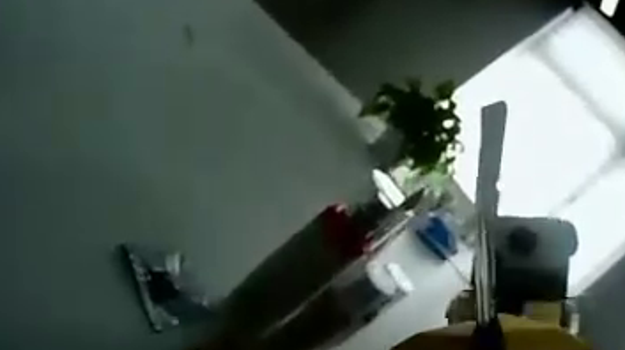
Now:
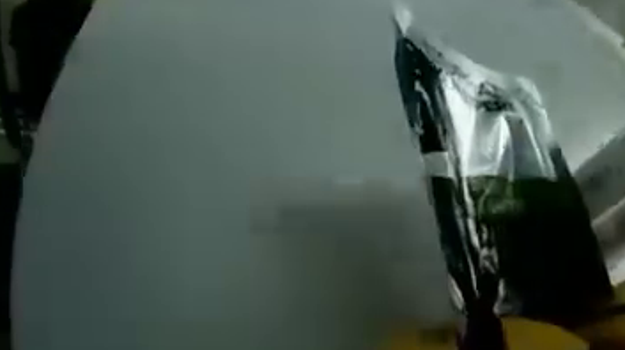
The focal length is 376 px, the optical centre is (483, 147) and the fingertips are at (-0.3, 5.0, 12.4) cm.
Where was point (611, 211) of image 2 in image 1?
[282, 323]
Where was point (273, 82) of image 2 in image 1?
out of view
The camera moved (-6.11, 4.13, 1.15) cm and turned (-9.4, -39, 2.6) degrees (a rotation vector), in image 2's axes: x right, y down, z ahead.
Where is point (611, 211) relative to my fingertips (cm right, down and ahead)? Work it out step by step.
Same point in image 1: (282, 323)
Lens distortion: too large to triangulate
Estimated depth: about 27.2 cm
Right of the camera: about 9.8 cm
Down from the camera: about 4.8 cm
From the fingertips = (right, down, depth) - fingertips = (9.8, 4.8, 27.2) - (-0.3, 5.0, 12.4) = (10.1, -0.2, 14.8) cm
Between the fingers? no
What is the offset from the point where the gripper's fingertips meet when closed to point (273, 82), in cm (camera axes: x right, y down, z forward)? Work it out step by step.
Same point in image 1: out of view, so can't triangulate
Estimated depth: about 18.2 cm
Right of the camera: about -11.5 cm
Down from the camera: about -3.6 cm
From the fingertips = (right, down, depth) - fingertips = (-11.5, -3.6, 18.2) - (-0.3, 5.0, 12.4) = (-11.2, -8.6, 5.8) cm
Between the fingers? no
